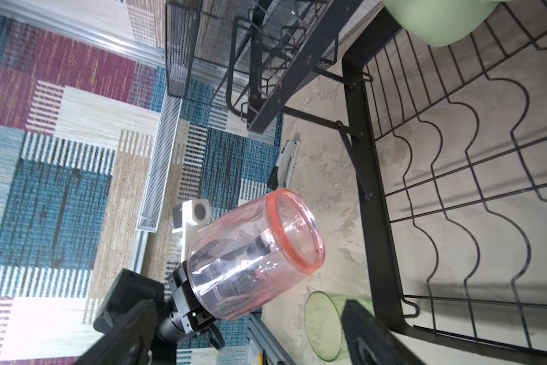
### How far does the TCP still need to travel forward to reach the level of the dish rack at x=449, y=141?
about 20.5 cm

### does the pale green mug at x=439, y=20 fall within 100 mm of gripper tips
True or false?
false

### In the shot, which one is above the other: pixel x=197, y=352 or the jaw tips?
the jaw tips

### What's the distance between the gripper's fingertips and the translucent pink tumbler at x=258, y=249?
about 6.0 cm

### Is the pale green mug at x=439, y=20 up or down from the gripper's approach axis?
up

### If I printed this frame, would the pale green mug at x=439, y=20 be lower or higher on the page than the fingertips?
higher

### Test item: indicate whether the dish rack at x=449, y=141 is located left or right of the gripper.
right

